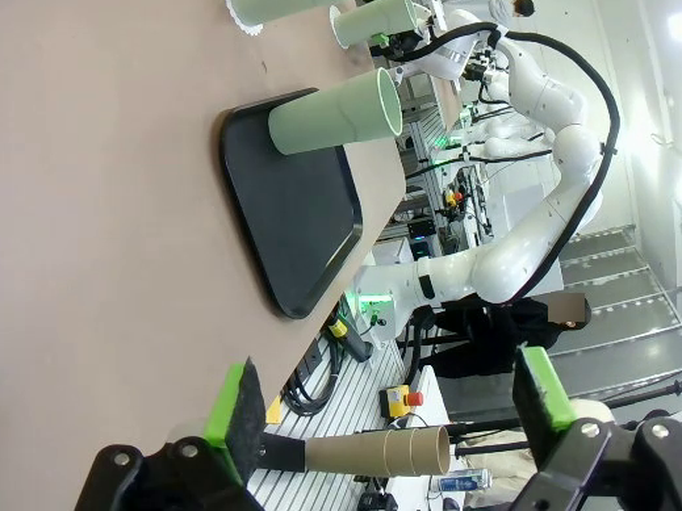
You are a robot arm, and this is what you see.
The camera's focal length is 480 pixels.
| the cup @ (354,111) span across | 3 inches |
| longest extent of the cup @ (354,111) | 7 inches |
